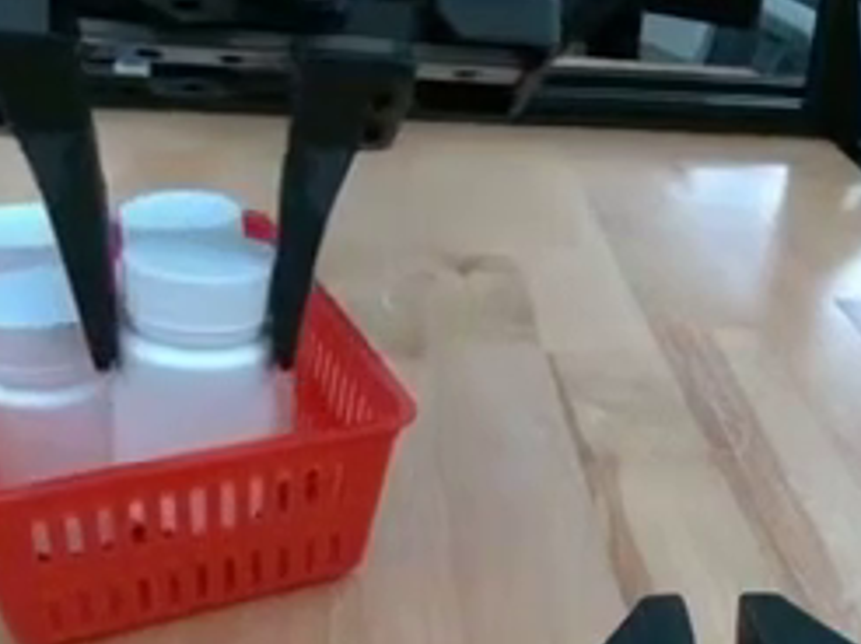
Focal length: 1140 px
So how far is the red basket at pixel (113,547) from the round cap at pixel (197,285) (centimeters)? 7.0 cm
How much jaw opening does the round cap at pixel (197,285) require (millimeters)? 36 mm
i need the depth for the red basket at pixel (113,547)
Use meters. 0.269 m
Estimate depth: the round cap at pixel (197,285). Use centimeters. 29.1 cm
